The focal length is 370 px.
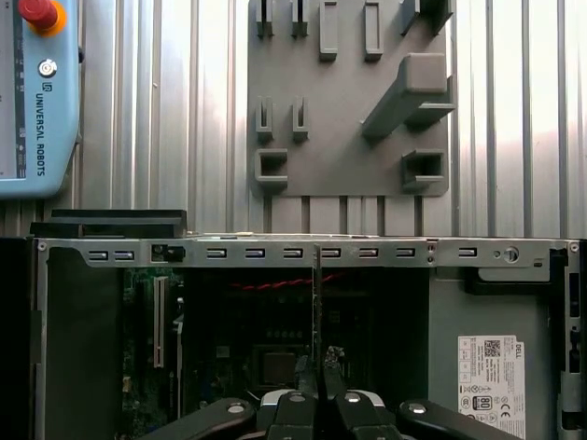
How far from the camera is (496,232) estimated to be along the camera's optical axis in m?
0.39

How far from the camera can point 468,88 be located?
1.292 ft

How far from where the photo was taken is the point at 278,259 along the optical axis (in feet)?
0.70

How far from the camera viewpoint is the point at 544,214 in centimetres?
38.9

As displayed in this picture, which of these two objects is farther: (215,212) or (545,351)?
(215,212)

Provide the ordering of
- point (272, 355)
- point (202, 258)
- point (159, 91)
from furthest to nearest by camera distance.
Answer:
1. point (159, 91)
2. point (272, 355)
3. point (202, 258)

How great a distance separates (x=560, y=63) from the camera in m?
0.40

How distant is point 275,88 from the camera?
1.260 ft

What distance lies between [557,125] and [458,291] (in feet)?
0.93

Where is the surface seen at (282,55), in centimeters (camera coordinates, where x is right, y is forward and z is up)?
(-1.2, 38.5, 17.1)

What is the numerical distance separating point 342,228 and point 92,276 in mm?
239

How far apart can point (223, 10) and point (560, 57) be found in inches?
14.37

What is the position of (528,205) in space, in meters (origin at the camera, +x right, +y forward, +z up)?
(0.250, 0.390, 0.015)

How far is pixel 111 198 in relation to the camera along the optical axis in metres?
0.38

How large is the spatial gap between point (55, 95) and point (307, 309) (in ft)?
1.04

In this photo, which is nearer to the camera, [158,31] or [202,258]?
[202,258]

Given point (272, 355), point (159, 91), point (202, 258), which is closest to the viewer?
point (202, 258)

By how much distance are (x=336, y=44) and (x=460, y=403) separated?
336 mm

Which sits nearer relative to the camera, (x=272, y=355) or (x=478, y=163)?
(x=272, y=355)

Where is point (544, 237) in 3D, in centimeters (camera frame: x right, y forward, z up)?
(26.7, 38.8, -1.8)

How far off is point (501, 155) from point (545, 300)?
210 millimetres

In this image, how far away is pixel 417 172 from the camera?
14.65 inches

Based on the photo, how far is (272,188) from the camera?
1.210ft
